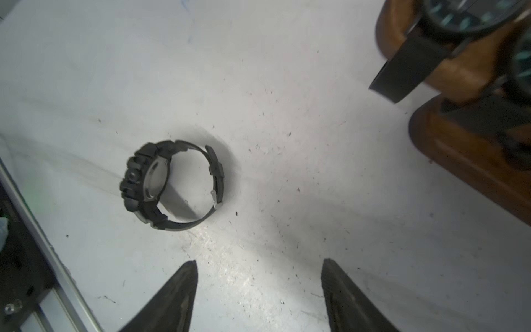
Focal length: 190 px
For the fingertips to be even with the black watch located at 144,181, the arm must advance 7 centimeters.
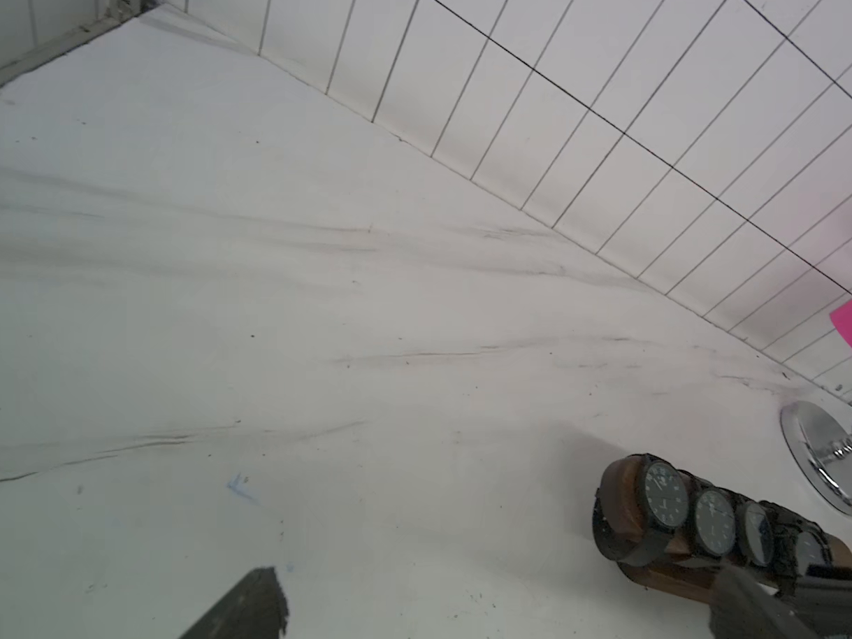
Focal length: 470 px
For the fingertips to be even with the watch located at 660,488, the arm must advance 16 centimeters.
